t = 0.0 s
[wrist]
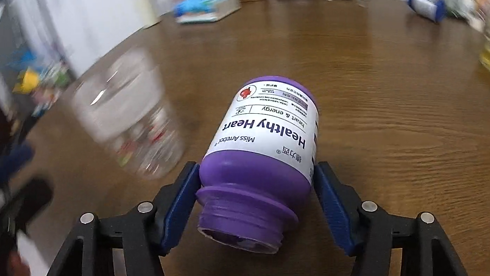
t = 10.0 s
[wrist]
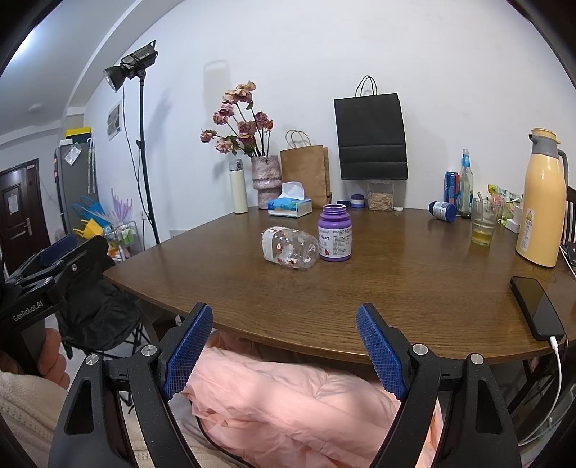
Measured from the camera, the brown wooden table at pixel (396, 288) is 29.0 cm away.
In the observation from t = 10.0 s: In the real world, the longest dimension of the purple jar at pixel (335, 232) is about 10.3 cm.
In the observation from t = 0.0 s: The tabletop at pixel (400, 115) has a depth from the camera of 17.3 cm.
